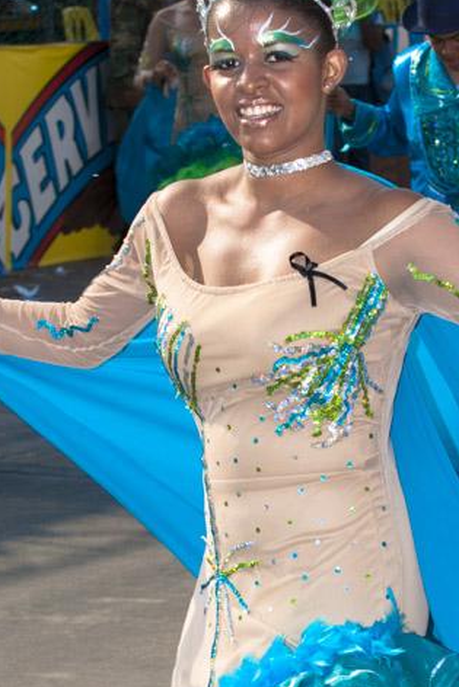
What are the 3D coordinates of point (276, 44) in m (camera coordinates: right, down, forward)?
(0.07, -0.45, 3.48)

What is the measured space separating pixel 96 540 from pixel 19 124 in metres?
6.43

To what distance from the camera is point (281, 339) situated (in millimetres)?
3383

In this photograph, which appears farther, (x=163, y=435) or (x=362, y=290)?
(x=163, y=435)

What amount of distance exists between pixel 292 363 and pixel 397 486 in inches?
11.2

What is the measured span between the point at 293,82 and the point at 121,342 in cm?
60

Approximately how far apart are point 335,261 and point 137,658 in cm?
333

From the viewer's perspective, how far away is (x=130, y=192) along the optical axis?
1454 centimetres

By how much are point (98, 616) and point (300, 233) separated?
3.74 metres

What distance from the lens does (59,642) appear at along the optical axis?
6.73 metres

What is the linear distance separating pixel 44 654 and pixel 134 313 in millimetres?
2985

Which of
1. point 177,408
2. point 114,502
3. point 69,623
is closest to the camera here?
point 177,408

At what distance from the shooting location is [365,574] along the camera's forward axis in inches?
134

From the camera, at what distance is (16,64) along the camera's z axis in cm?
1410

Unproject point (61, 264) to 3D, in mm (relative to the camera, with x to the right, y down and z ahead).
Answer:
(-1048, -496, 14512)

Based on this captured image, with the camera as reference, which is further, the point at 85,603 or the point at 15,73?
the point at 15,73

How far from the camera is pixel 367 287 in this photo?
3.41 metres

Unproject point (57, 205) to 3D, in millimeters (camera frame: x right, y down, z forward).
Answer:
(-1071, -858, 14468)

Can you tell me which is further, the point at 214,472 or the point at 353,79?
the point at 353,79

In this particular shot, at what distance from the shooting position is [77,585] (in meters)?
7.40

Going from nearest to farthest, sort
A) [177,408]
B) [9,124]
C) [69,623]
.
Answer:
1. [177,408]
2. [69,623]
3. [9,124]

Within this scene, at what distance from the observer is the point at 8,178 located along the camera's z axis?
1395cm

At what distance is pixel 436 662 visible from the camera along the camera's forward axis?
3.32 meters
